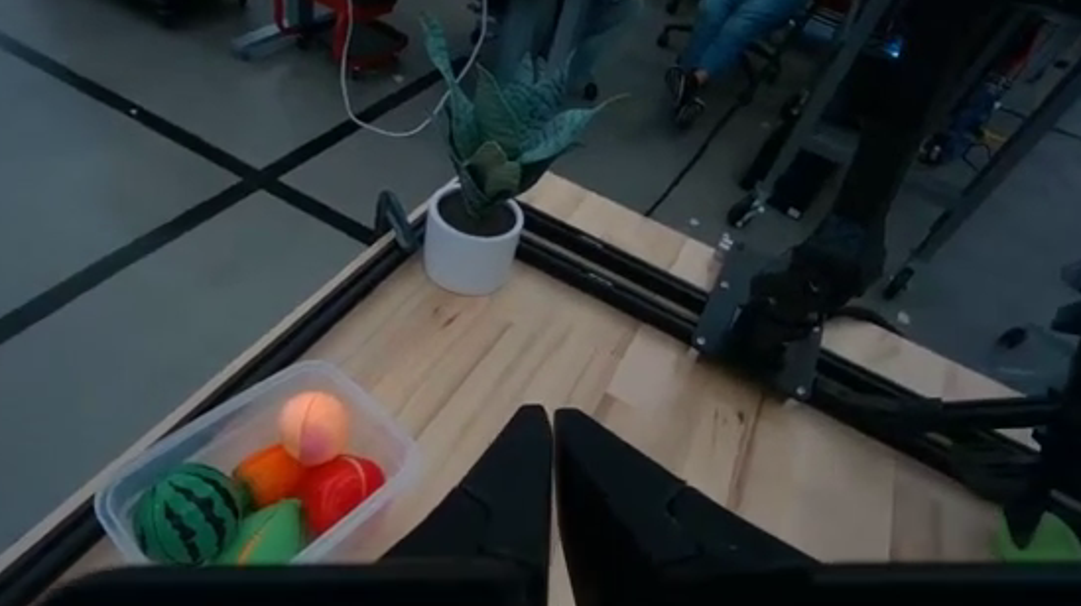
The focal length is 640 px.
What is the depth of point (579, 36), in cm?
232.0
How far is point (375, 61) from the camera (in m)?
2.83
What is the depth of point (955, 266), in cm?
246.1
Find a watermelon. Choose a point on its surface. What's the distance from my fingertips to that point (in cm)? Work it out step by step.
Where the fingertips would meet: pixel (553, 444), depth ≈ 11.0 cm
Watermelon: pixel (190, 514), depth ≈ 37.0 cm
Forward = object depth - fingertip depth = 37.0 - 11.0 = 26.0 cm
Right of the fingertips ≈ -18.8 cm
Down from the fingertips ≈ 8.7 cm
Total distance = √(forward² + right² + down²) = √(26.0² + (-18.8)² + 8.7²) = 33.2 cm
